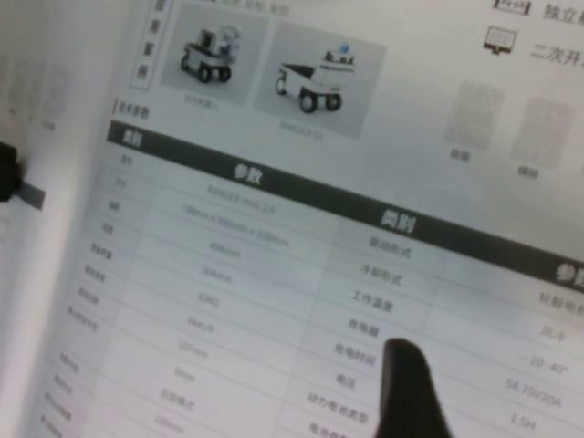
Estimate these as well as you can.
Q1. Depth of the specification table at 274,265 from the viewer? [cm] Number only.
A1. 17.3

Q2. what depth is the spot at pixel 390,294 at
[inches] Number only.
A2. 6.4

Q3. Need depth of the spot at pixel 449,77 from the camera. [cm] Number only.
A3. 16.0

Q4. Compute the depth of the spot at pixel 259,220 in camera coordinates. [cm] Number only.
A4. 17.5

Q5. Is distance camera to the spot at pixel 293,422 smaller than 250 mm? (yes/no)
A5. Yes

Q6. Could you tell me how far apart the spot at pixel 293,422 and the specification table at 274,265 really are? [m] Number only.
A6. 0.048

